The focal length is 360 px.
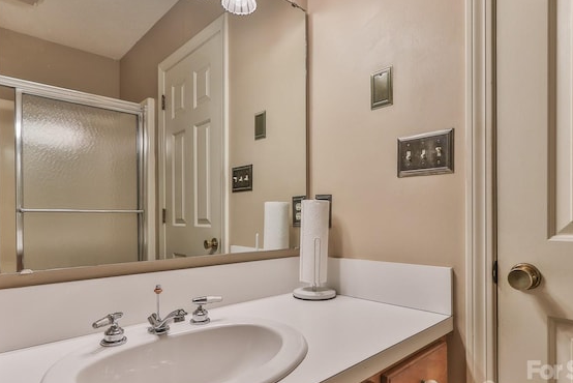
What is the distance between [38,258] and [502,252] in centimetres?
111

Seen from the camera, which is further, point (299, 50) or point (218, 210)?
point (299, 50)

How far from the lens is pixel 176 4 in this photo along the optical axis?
1.10 meters

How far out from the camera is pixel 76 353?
73 cm

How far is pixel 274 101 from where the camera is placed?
4.42ft

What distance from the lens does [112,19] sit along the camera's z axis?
0.98 metres

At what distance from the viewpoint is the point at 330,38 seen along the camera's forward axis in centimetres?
134

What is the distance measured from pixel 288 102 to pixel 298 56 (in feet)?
0.64

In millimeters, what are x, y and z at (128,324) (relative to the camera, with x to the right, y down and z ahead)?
(-401, 340, 922)

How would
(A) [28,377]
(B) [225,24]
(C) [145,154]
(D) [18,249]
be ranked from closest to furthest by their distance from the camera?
(A) [28,377] < (D) [18,249] < (C) [145,154] < (B) [225,24]

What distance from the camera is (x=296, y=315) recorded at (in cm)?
100

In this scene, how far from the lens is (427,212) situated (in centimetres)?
102

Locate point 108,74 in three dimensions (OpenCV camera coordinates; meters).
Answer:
(-0.46, -0.30, 0.96)

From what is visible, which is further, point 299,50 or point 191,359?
point 299,50

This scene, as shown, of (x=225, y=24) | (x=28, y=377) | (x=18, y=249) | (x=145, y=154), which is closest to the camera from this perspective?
(x=28, y=377)

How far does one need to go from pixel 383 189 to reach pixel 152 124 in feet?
2.36

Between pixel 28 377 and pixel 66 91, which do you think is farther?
pixel 66 91

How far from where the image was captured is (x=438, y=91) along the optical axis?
39.8 inches

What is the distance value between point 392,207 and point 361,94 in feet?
1.31

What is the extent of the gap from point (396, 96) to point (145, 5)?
0.78 m

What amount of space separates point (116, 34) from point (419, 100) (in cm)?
87

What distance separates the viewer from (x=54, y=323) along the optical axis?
0.83 meters

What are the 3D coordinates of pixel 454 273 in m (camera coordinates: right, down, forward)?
(0.46, 0.23, 0.96)
